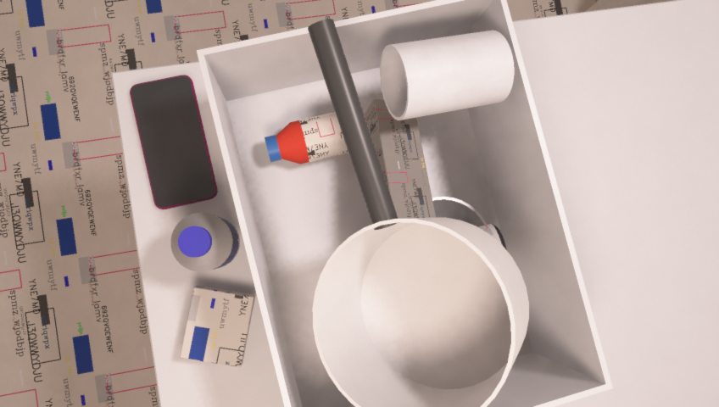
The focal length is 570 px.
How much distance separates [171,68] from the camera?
0.684m

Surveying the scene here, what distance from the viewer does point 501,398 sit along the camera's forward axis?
57.3 cm

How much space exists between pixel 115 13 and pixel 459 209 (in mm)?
1267

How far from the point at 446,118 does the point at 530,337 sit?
291mm

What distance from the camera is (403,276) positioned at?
0.551 metres

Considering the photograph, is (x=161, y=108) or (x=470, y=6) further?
(x=161, y=108)

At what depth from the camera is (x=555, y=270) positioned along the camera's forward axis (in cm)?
58.5

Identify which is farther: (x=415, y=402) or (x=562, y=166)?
(x=562, y=166)

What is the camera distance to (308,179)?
0.689 metres

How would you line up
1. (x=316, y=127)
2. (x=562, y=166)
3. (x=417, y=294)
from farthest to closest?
1. (x=562, y=166)
2. (x=316, y=127)
3. (x=417, y=294)

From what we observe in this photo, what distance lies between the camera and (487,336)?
20.43 inches

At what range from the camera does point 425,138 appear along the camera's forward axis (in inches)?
27.92

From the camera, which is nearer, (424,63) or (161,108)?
(424,63)

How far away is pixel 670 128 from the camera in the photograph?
2.460 feet

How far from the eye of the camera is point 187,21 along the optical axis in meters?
1.556

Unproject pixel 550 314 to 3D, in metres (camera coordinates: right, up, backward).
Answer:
(0.209, -0.121, -0.624)

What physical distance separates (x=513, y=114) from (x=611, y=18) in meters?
0.281

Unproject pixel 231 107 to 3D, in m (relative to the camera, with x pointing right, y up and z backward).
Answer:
(-0.155, 0.116, -0.686)

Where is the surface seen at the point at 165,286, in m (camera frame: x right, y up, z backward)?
(-0.226, -0.096, -0.665)

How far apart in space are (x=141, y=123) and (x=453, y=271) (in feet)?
1.317

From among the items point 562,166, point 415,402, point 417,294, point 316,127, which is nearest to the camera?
point 415,402

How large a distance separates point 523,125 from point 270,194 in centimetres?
30.0

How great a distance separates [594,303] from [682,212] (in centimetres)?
16.9
